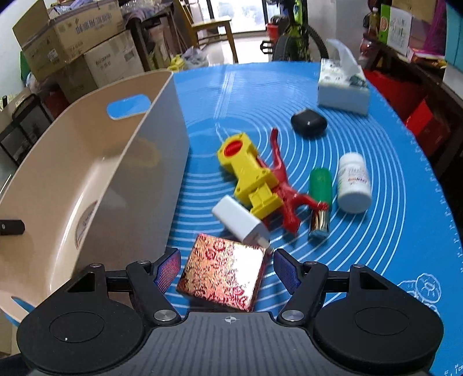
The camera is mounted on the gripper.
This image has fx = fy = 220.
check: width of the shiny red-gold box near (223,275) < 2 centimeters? no
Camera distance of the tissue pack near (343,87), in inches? around 11 inches
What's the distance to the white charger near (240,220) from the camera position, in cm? around 18 centimeters
